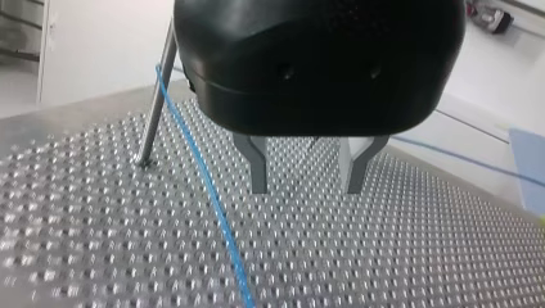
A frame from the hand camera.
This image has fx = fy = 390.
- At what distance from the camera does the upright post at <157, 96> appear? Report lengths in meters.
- 0.386 meters.
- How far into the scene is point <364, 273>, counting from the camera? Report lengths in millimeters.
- 395 millimeters.
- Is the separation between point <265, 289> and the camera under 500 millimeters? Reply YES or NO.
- YES.
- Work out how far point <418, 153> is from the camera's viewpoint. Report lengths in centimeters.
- 120.5 centimeters.
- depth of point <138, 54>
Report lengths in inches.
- 57.4 inches.
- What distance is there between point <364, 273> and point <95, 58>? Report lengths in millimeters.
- 1485 millimeters.
